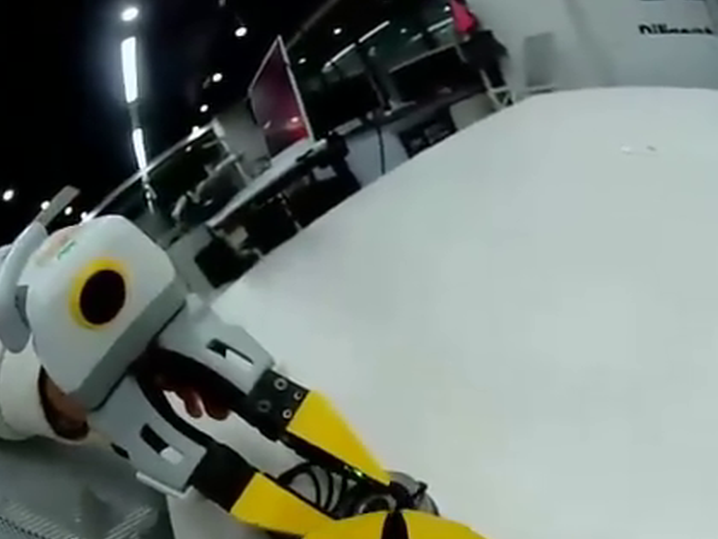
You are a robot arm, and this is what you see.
the depth at the spot at (628, 370)?
[A] 262 millimetres
[B] 131 millimetres
[B] 131 millimetres
How far from the spot at (484, 442) is the spot at (459, 375)?
[A] 68 millimetres
[B] 48 millimetres
[B] 48 millimetres
I'm trying to figure out how much farther back the spot at (459, 375) is than the spot at (141, 379). Any idea?
[A] 22 millimetres
[B] 41 millimetres
[B] 41 millimetres
